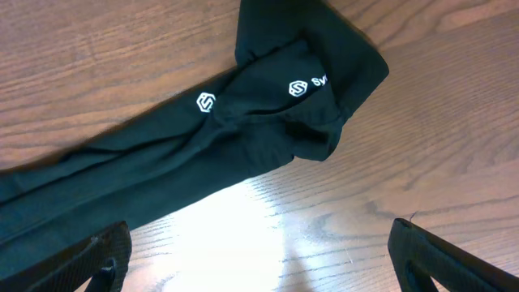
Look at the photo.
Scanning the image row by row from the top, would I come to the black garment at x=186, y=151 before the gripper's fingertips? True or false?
True.

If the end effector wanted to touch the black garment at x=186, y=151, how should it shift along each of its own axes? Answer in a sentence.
It's 8 centimetres to the left, 6 centimetres down and 21 centimetres forward.

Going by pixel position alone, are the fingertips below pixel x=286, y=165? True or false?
True.

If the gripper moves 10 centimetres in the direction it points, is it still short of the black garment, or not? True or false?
True.

